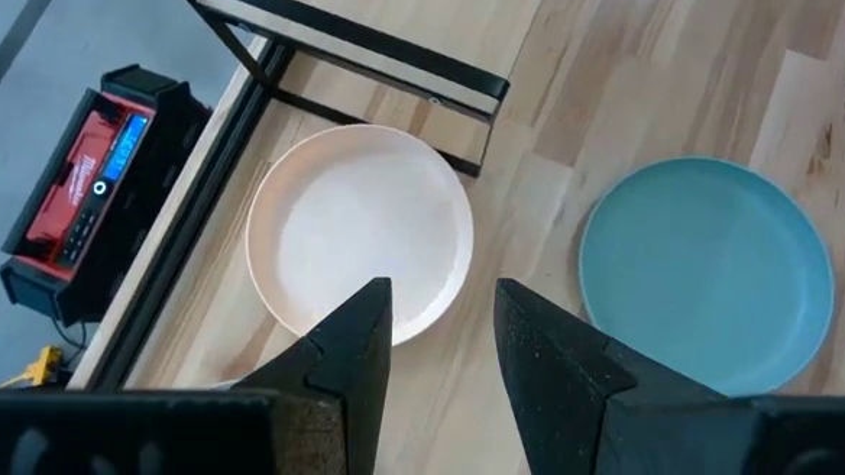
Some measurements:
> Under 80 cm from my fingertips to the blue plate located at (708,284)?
yep
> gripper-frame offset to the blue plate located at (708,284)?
23.0 cm right, 12.1 cm down, 23.6 cm forward
